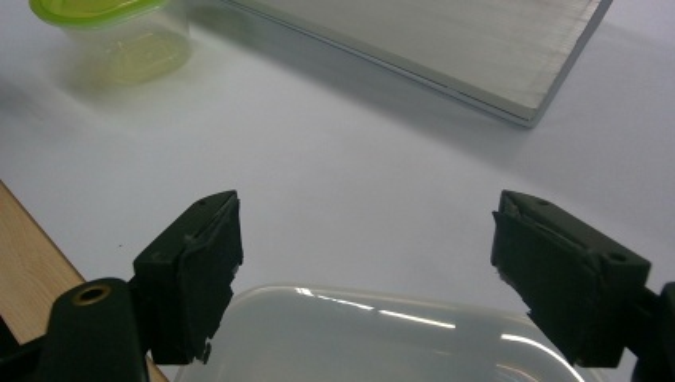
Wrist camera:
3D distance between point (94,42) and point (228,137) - 19.1cm
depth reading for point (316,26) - 28.8cm
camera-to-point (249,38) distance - 30.8cm
